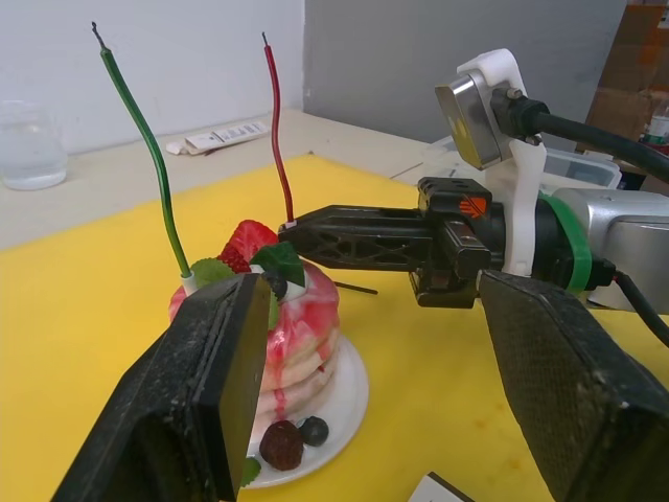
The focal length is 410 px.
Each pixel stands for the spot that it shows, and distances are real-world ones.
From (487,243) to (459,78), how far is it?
0.237 ft

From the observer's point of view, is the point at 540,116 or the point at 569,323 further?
the point at 540,116

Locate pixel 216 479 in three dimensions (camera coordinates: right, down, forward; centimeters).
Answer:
(-1.8, 3.5, 6.3)

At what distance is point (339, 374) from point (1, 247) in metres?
0.328

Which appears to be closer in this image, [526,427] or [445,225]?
[526,427]

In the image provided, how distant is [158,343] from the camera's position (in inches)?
2.67

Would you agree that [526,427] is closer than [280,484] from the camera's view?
Yes

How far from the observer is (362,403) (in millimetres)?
210

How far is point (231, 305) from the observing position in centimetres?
7.4

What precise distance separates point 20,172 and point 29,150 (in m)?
0.030

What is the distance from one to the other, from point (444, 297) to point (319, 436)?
8.8 cm

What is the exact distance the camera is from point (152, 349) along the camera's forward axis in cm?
6.7

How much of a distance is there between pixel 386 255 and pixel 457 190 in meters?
0.044

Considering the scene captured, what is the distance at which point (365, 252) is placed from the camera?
0.640ft

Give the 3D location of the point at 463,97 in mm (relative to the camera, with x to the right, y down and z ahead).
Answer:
(51, -62, 163)

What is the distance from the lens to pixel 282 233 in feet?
0.647

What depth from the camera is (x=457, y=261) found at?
167mm

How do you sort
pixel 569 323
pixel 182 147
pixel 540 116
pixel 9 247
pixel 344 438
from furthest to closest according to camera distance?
pixel 182 147
pixel 9 247
pixel 344 438
pixel 540 116
pixel 569 323

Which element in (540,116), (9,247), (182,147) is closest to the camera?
(540,116)

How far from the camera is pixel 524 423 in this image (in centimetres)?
7.9

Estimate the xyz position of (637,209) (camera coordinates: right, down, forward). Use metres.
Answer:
(0.141, -0.020, 0.189)

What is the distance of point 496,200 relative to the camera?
0.192 metres

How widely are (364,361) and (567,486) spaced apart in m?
0.177
